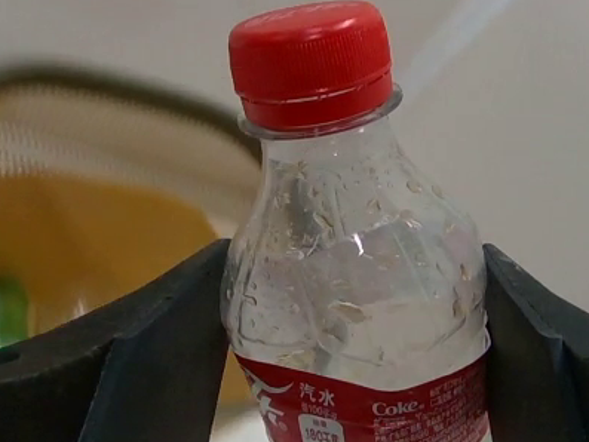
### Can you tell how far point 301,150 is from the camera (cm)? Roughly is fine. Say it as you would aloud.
eleven centimetres

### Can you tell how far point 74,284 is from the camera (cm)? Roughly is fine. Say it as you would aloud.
fifty-nine centimetres

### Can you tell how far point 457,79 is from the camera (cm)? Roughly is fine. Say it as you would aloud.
seventy-two centimetres

